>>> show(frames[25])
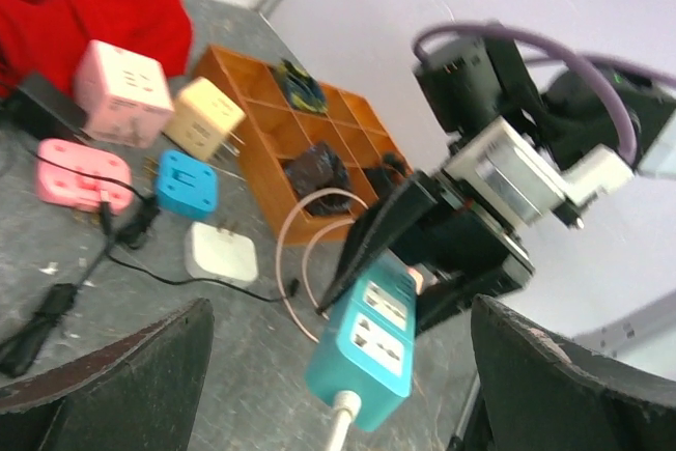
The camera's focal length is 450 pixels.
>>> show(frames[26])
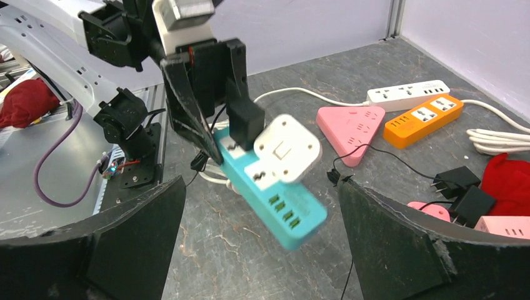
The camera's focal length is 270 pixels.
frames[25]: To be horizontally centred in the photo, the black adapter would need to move right.
